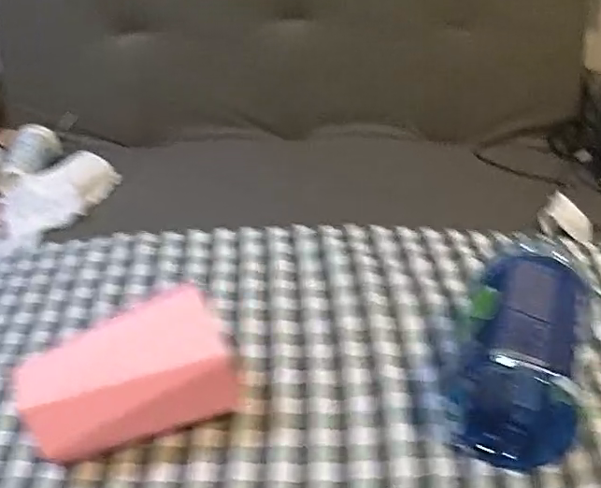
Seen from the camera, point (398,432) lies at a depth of 0.265m.
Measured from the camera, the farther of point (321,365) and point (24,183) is point (24,183).
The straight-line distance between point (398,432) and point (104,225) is 0.679m.
